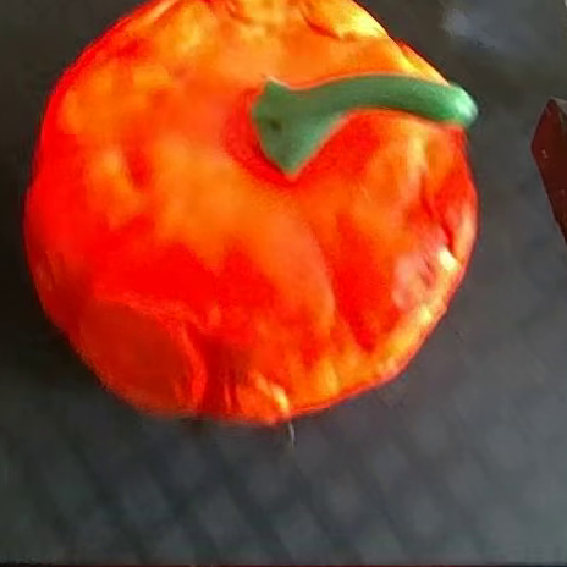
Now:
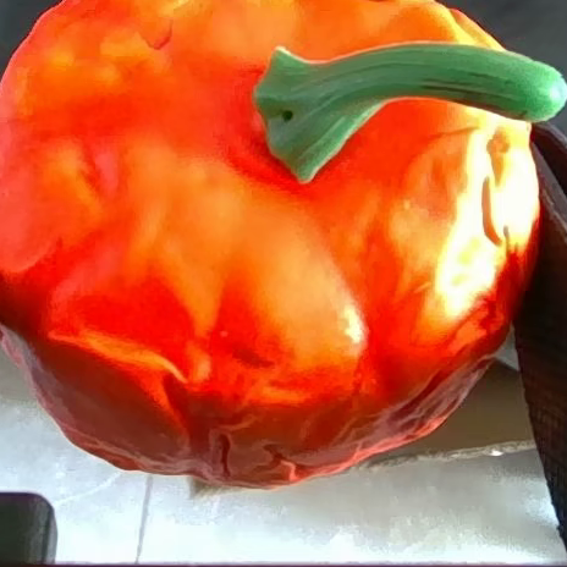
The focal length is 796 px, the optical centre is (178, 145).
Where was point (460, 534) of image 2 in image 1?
out of view
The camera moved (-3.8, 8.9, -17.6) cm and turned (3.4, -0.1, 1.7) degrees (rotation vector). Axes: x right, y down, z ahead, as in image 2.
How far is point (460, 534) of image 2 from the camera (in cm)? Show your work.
Match in image 1: out of view, so can't triangulate
Estimated depth ≈ 103.2 cm
